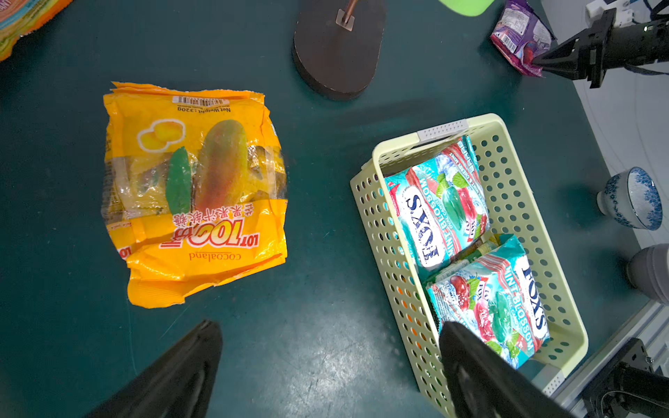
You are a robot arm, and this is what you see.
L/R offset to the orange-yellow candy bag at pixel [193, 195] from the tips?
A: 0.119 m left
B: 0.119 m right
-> A
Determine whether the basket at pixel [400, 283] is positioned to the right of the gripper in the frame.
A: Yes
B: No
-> A
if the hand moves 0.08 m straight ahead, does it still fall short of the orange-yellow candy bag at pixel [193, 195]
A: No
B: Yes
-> B
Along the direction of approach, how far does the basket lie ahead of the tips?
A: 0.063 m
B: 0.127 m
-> B
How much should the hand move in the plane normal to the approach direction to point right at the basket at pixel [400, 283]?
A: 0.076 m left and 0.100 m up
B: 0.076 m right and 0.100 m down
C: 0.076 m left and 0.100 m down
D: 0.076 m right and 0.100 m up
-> B
